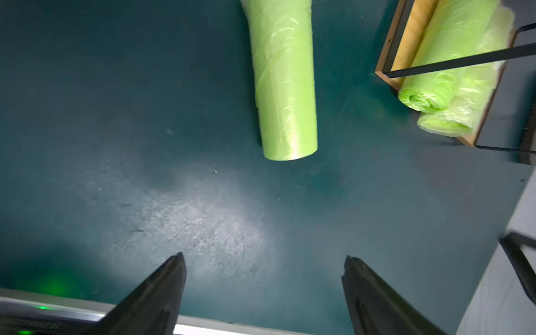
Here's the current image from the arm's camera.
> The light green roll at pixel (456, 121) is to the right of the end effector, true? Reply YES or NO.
YES
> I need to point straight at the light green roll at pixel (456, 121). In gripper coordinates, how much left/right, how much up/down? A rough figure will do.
23 cm right, 3 cm up
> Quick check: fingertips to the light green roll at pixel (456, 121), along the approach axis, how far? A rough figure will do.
16 cm
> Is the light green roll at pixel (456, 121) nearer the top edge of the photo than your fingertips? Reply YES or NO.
YES
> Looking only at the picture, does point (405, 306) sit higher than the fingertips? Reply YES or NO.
NO
